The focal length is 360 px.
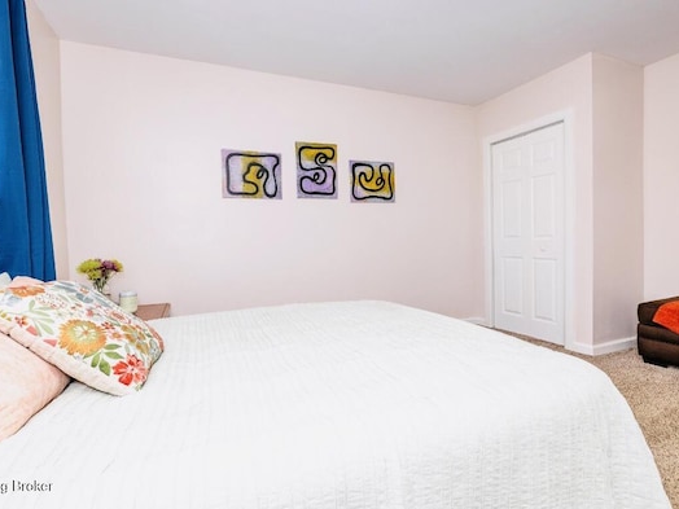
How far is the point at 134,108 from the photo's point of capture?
9.12 ft

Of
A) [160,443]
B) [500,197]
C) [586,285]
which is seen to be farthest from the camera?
[500,197]

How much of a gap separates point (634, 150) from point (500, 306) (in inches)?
73.9

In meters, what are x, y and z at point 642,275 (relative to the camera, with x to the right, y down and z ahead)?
(2.77, 0.19, 3.30)

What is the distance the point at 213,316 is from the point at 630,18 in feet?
11.2

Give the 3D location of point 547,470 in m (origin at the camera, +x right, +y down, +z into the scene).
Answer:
(0.48, 0.50, 0.83)

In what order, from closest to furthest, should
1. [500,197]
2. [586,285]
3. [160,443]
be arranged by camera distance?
[160,443] < [586,285] < [500,197]

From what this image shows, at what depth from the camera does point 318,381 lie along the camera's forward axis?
3.06ft

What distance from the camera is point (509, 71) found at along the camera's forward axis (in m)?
3.28

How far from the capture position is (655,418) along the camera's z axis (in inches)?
75.8

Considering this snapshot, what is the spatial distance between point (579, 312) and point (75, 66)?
14.8 ft

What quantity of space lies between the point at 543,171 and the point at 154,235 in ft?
11.6

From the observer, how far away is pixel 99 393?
0.88 m

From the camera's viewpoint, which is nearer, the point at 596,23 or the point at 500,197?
the point at 596,23

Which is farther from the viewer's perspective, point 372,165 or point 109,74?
point 372,165

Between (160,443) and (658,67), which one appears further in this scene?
(658,67)

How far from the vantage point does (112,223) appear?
2.73 meters

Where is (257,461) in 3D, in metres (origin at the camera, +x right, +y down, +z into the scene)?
(-0.15, 0.37, 0.63)

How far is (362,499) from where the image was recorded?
0.66 metres

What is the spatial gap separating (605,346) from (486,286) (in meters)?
1.23

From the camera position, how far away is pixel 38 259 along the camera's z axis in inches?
70.1

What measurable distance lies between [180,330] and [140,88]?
2256 mm

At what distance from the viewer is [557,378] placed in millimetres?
936
